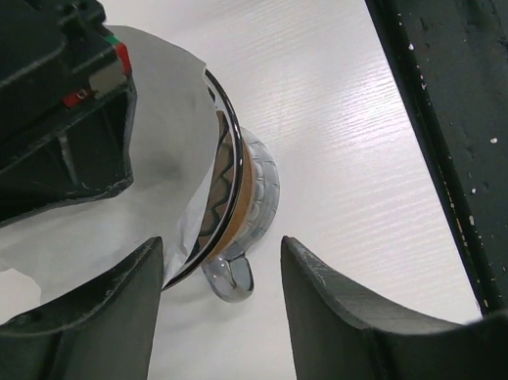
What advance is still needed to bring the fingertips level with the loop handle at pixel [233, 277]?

5.5 centimeters

